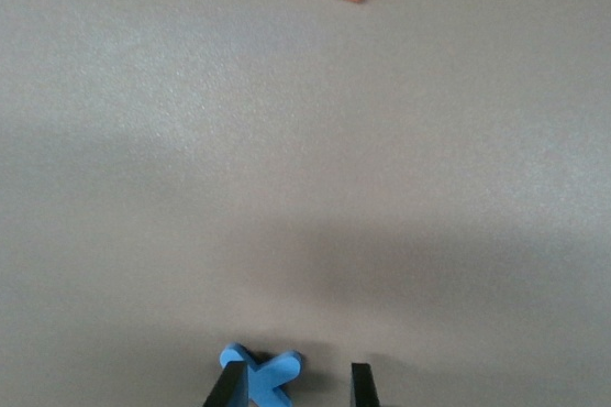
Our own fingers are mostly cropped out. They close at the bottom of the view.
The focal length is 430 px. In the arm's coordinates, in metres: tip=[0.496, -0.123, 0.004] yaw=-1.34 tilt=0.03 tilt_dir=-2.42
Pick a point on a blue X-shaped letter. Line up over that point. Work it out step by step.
Blue X-shaped letter: at (265, 382)
Spot straight below the gripper: (298, 386)
Gap right in the image: about -0.012 m
Gap up in the image: about 0.005 m
Image right, in the arm's axes = (cos(yaw), sin(yaw)) = (cos(-1.34), sin(-1.34)) = (0.229, -0.973)
Image up, in the arm's axes = (-sin(yaw), cos(yaw)) = (0.973, 0.229)
Move = gap right * image right + gap up * image up = -0.012 * (0.229, -0.973) + 0.005 * (0.973, 0.229) = (0.002, 0.013) m
New position = tip + move = (0.496, -0.123) + (0.002, 0.013) = (0.498, -0.110) m
Distance to move = sqrt(0.002^2 + 0.013^2) = 0.013 m
Lined up already (within 0.02 m)? 0.013 < 0.02, so yes
